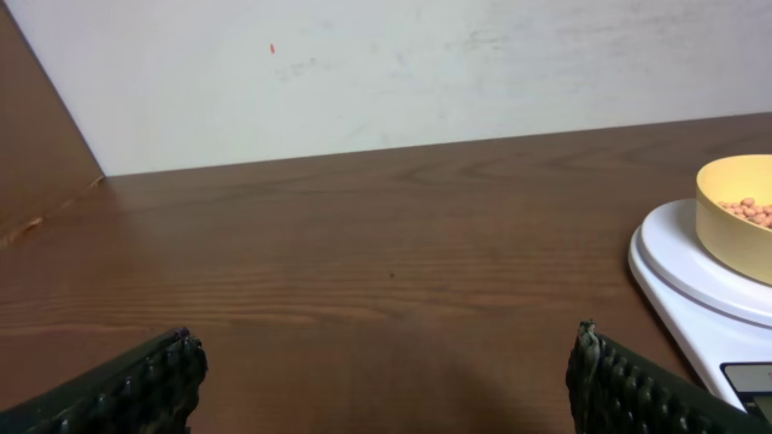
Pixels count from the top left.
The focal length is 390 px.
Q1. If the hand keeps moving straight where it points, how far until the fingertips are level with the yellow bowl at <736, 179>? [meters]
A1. Counting only the direction the gripper points, the yellow bowl at <736, 179> is ahead of the jaw tips by 0.215 m.

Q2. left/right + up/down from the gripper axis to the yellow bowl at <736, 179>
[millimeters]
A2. In gripper coordinates, pointing the fingers straight at the yellow bowl at <736, 179> calls for a shift of 271 mm to the right and 34 mm down.

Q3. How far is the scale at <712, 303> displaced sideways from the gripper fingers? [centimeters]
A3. The lateral move that lines the hand up with the scale at <712, 303> is 21.2 cm to the right.

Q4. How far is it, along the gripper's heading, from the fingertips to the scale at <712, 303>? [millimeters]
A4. Moving straight along its axis, the tool tip reaches the level of the scale at <712, 303> after 133 mm.

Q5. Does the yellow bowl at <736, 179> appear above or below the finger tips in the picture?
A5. The yellow bowl at <736, 179> appears above the finger tips in the picture.

